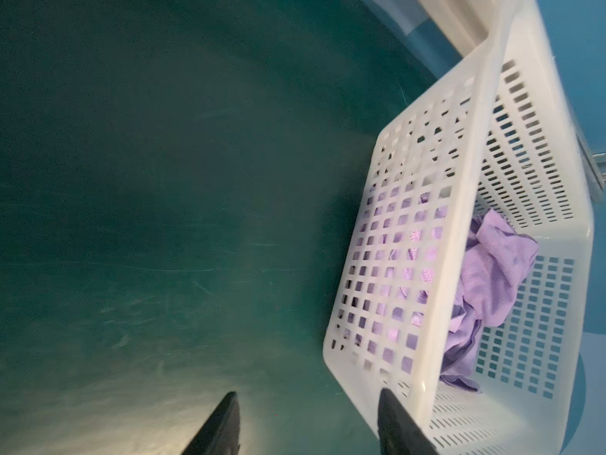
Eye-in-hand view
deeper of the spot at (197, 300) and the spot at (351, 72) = spot at (351, 72)
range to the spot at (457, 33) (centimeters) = 17.6
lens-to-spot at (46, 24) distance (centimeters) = 11.8
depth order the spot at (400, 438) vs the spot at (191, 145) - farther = spot at (191, 145)
